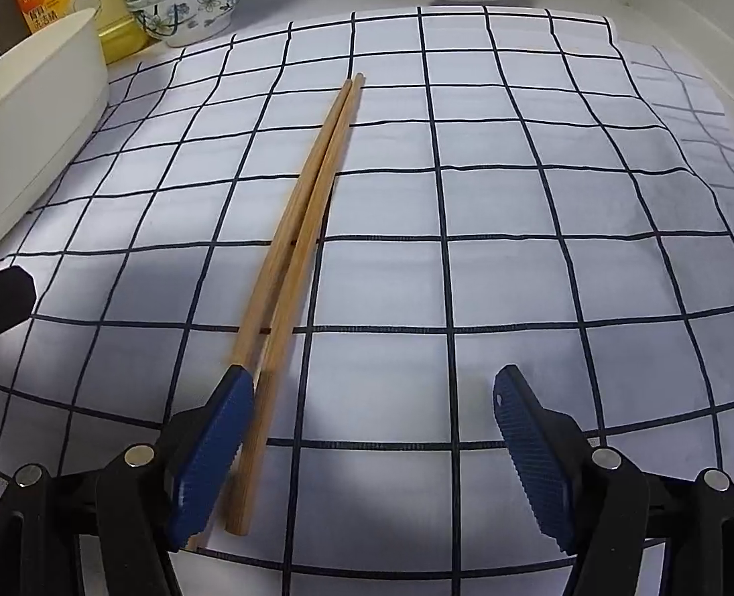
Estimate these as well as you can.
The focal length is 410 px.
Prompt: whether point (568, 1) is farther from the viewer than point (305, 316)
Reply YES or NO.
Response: YES

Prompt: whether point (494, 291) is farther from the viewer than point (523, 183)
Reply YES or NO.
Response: NO

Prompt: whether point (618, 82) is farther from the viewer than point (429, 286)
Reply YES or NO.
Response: YES

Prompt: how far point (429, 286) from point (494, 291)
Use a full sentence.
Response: The distance from point (429, 286) to point (494, 291) is 2.3cm.

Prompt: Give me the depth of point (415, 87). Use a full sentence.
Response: In camera coordinates, point (415, 87) has a depth of 21.5cm.

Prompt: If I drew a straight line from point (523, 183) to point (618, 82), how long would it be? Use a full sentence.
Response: distance from point (523, 183) to point (618, 82) is roughly 13.8cm

